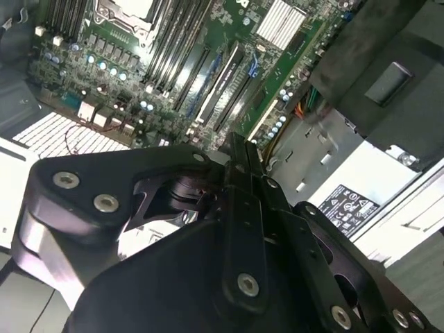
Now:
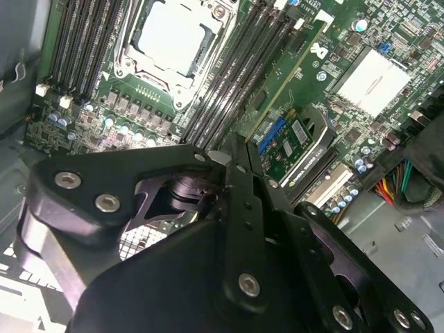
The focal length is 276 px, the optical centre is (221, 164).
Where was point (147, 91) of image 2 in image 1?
[119, 34]
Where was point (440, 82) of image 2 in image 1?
[335, 25]
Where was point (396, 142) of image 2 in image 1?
[307, 74]
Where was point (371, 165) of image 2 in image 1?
[291, 93]
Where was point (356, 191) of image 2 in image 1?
[284, 118]
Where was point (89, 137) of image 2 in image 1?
[76, 74]
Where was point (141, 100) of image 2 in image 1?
[115, 42]
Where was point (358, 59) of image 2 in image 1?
[271, 7]
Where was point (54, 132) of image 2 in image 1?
[49, 69]
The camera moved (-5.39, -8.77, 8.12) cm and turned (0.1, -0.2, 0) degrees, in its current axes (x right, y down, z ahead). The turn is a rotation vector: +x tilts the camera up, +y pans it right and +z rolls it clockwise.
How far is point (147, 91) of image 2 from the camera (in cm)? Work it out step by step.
In image 1: (119, 34)
Lens distortion: small
With the camera's turn undone = (119, 34) rotated by (-0.1, 0.2, 0) degrees = (120, 35)
Parallax in y = 35 - 91 = -56 px
Pixels from centre = 35 - 164 = -129 px
Depth = (focal length * move down - pixels from centre * move ahead) / parallax = (276 * (-8.77) - (-129) * 8.12) / (-56) = (-2420.52 - (-1047.48)) / (-56) = -1373.04 / (-56) = 24.5 cm
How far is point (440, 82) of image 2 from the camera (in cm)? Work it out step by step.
In image 1: (335, 25)
Lens distortion: small
With the camera's turn undone = (335, 25) rotated by (-0.1, 0.2, 0) degrees = (336, 25)
Parallax in x = 336 - 440 = -104 px
Pixels from centre = 336 - 221 = 115 px
Depth = (focal length * move right - pixels from centre * move ahead) / parallax = (276 * (-5.39) - 115 * 8.12) / (-104) = (-1487.64 - 933.8) / (-104) = -2421.44 / (-104) = 23.3 cm
